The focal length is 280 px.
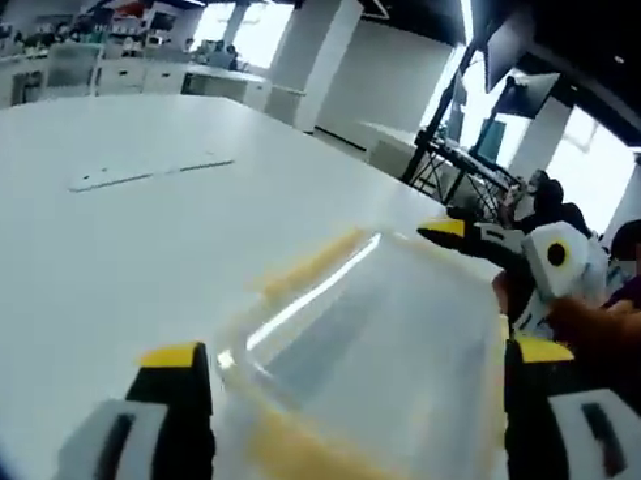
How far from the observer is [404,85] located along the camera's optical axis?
421.4cm

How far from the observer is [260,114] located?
941 millimetres

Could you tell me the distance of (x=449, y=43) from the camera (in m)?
3.62

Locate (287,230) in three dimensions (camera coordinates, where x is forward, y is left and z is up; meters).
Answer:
(0.345, 0.041, 0.012)

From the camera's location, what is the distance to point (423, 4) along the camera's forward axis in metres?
2.80

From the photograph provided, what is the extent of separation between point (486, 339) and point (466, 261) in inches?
8.10

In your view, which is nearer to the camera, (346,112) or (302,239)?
(302,239)

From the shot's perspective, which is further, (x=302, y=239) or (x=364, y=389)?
(x=302, y=239)

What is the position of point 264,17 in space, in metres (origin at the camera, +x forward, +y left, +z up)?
(4.253, 1.337, 4.530)

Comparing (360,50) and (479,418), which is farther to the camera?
(360,50)

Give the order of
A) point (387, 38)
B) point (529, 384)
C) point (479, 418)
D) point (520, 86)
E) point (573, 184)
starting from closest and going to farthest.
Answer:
1. point (529, 384)
2. point (479, 418)
3. point (520, 86)
4. point (573, 184)
5. point (387, 38)

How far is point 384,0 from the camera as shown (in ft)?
10.22

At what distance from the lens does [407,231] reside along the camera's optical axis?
0.47m

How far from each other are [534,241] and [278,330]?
26.4 centimetres

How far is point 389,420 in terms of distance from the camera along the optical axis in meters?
0.17

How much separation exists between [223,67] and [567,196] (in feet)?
20.95

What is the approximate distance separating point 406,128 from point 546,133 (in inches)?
104.90

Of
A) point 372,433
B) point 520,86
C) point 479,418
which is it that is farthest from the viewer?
point 520,86

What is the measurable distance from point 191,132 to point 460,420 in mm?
658

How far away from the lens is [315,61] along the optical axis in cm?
355.8

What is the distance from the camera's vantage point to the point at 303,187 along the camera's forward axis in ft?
1.57

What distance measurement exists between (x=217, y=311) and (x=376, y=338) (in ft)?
0.46

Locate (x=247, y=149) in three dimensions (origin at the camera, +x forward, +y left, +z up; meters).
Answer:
(0.555, 0.160, 0.190)
